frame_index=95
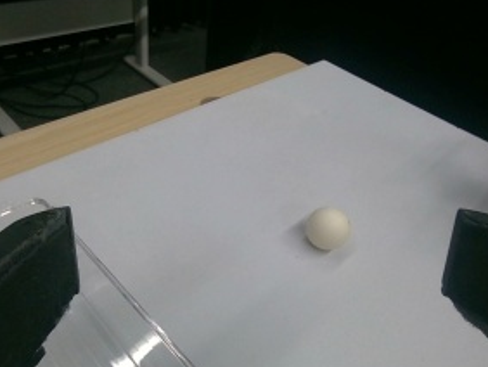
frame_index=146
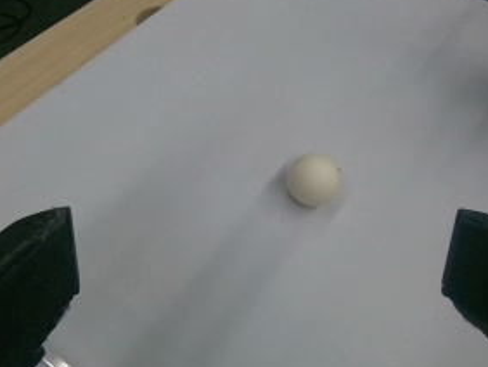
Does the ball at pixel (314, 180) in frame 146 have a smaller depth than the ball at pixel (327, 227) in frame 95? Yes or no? Yes
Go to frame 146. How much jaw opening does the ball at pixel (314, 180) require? 0.038 m
